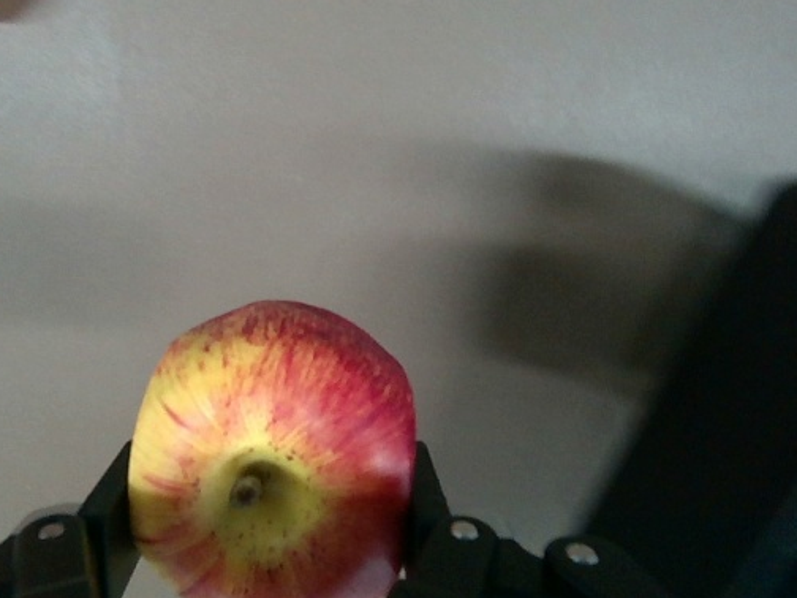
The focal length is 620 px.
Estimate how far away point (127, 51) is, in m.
0.326
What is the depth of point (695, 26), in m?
0.333
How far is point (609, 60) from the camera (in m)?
0.336
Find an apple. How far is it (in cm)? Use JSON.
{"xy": [272, 461], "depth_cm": 12.4}
